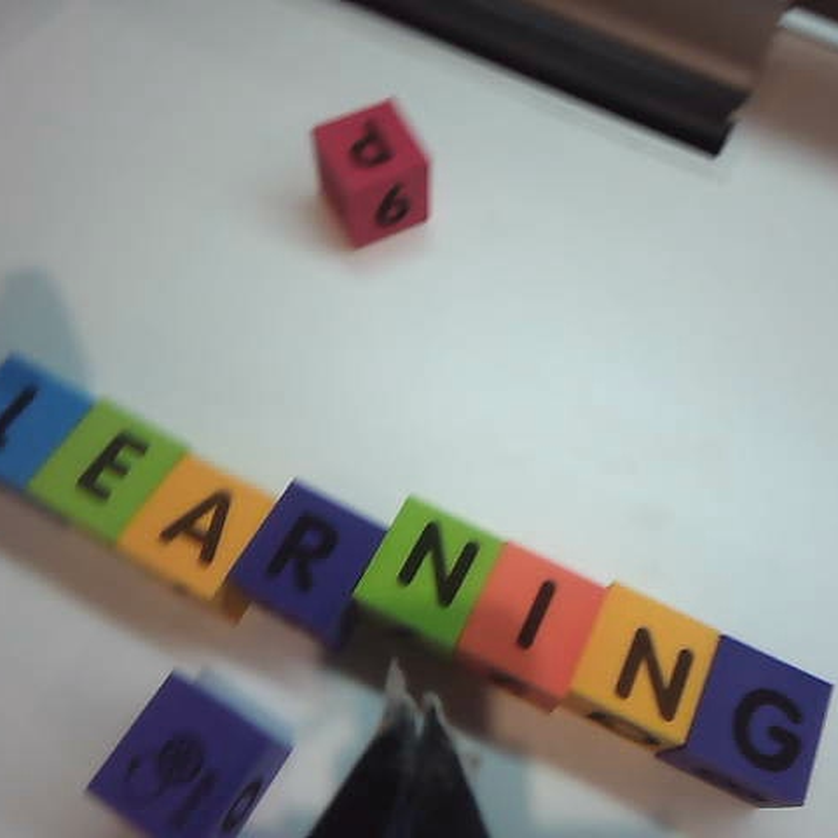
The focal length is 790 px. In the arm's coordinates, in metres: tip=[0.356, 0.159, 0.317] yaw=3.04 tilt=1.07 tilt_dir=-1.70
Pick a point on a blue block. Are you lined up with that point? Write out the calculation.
Blue block: pixel (9, 428)
Spot straight below the gripper: (431, 831)
Error right in the picture: about -0.204 m
Error up in the picture: about 0.157 m
Picture right, in the arm's axes = (cos(yaw), sin(yaw)) = (cos(3.04), sin(3.04)) = (-0.995, 0.101)
Picture up, in the arm's axes = (-sin(yaw), cos(yaw)) = (-0.101, -0.995)
Move = error right * picture right + error up * picture up = -0.204 * (-0.995, 0.101) + 0.157 * (-0.101, -0.995) = (0.187, -0.177) m
Goal = tip + move = (0.356, 0.159) + (0.187, -0.177) = (0.543, -0.018) m
Length of the move = sqrt(0.187^2 + (-0.177)^2) = 0.257 m
Lined up (within 0.02 m)? 0.257 >= 0.02, so no
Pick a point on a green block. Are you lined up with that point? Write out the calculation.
Green block: pixel (114, 461)
Spot straight below the gripper: (431, 831)
Error right in the picture: about -0.152 m
Error up in the picture: about 0.143 m
Picture right, in the arm's axes = (cos(yaw), sin(yaw)) = (cos(3.04), sin(3.04)) = (-0.995, 0.101)
Picture up, in the arm's axes = (-sin(yaw), cos(yaw)) = (-0.101, -0.995)
Move = error right * picture right + error up * picture up = -0.152 * (-0.995, 0.101) + 0.143 * (-0.101, -0.995) = (0.137, -0.158) m
Goal = tip + move = (0.356, 0.159) + (0.137, -0.158) = (0.493, 0.001) m
Length of the move = sqrt(0.137^2 + (-0.158)^2) = 0.209 m
Lined up (within 0.02 m)? 0.209 >= 0.02, so no
